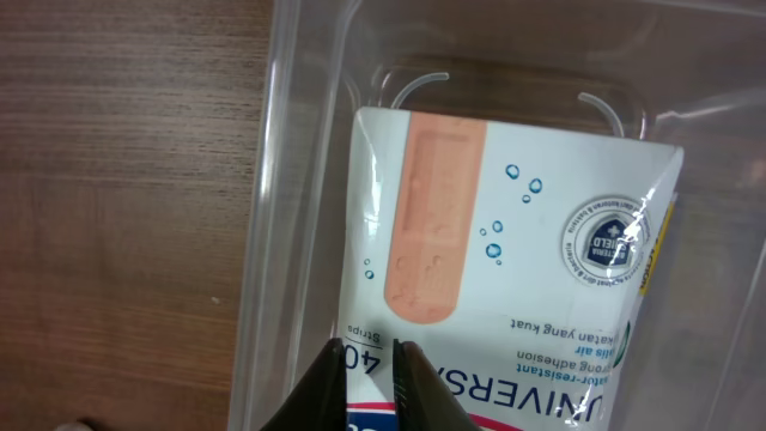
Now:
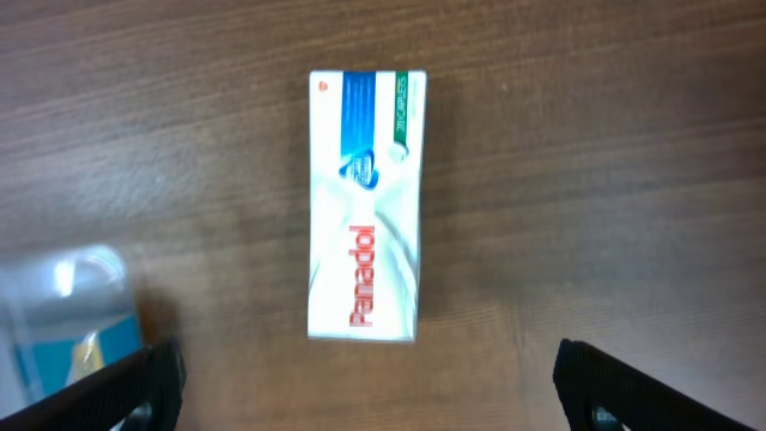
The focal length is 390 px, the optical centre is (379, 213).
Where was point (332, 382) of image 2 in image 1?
out of view
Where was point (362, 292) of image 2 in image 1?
out of view
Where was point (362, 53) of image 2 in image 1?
out of view
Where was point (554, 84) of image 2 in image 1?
out of view
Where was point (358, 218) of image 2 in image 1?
out of view
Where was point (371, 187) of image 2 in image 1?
out of view
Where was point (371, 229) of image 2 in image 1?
out of view
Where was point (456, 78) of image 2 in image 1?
out of view
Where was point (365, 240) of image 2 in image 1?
out of view
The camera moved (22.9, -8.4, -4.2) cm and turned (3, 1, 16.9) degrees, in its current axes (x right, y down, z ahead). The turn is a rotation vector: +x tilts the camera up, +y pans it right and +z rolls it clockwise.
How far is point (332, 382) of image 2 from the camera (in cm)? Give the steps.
Same point in image 1: out of view, so can't triangulate
Estimated depth ≈ 21.0 cm
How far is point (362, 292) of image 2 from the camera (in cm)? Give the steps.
Same point in image 1: out of view, so can't triangulate
Estimated depth ≈ 17.3 cm
